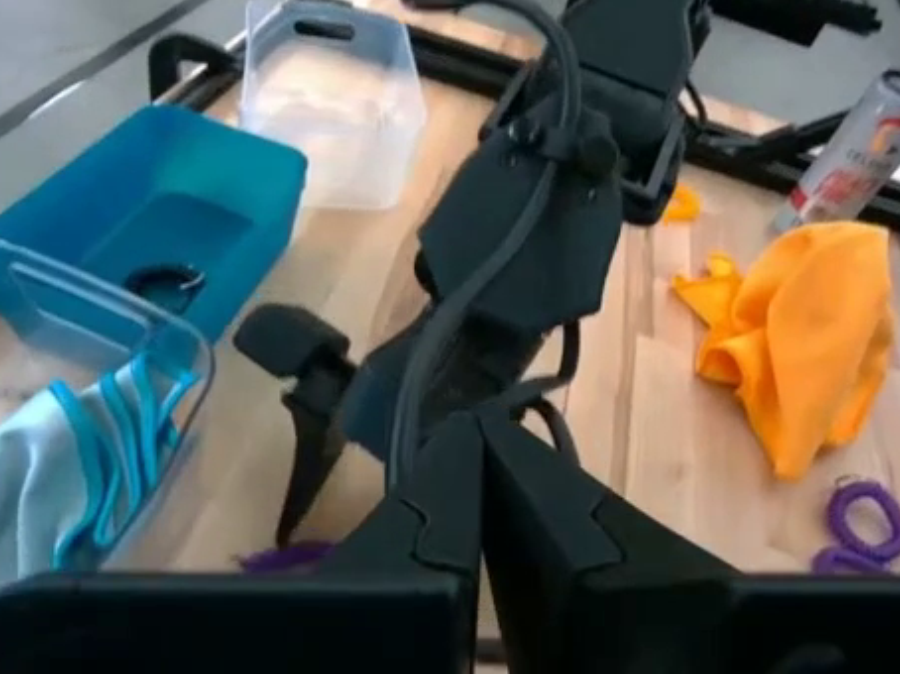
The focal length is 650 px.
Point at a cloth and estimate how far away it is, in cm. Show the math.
Pixel: (799, 318)
Endpoints: (775, 242), (832, 444)
Size in pixels = sqrt((832 - 775)^2 + (444 - 242)^2) = 210 px
Physical size ≈ 14.5 cm
Depth = focal length * physical size / size in pixels = 650 * 14.5 / 210 = 44.9 cm
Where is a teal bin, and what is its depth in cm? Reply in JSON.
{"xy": [143, 238], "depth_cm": 44.6}
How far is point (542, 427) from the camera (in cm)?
40.3
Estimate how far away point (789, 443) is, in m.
0.399
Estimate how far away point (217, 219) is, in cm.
47.4
